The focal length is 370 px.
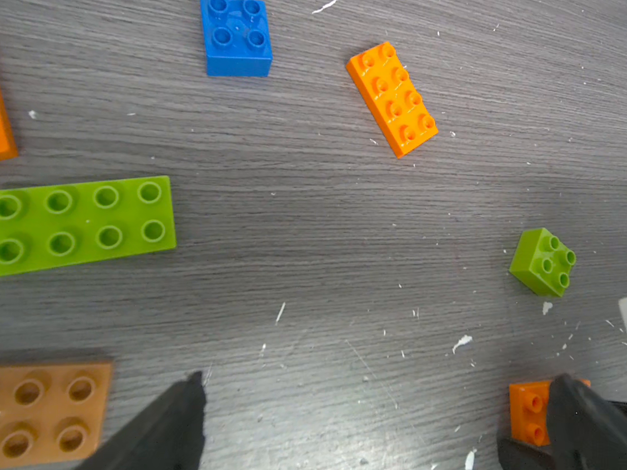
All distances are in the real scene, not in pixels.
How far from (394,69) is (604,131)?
21.4 centimetres

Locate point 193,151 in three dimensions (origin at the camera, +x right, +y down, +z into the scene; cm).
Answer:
(-5.8, -4.0, 19.4)

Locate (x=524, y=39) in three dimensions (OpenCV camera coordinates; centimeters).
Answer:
(17.3, -15.0, 27.0)

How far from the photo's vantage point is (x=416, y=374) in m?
0.213

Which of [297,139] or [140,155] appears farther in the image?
[297,139]

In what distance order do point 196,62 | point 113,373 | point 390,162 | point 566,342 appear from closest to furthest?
point 113,373
point 196,62
point 390,162
point 566,342

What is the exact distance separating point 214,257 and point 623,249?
311 millimetres

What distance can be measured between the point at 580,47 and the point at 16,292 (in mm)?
416

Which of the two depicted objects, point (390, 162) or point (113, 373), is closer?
point (113, 373)

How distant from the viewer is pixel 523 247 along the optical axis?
0.234 meters

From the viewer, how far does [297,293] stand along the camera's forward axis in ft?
0.657

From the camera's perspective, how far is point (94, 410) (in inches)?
6.63

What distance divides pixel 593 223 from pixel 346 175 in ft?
0.690

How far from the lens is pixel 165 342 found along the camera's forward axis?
0.184 m

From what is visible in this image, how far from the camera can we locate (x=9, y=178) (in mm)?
175

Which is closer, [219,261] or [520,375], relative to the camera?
[219,261]

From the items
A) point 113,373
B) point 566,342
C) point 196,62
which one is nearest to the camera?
point 113,373

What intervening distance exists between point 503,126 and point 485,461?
0.205 metres

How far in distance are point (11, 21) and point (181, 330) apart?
0.493 feet

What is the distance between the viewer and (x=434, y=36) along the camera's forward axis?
9.63 inches

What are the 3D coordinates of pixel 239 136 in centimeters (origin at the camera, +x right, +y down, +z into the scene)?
(-3.7, -5.0, 20.1)

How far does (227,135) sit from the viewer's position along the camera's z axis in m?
0.199

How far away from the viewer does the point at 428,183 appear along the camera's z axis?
22.9 centimetres
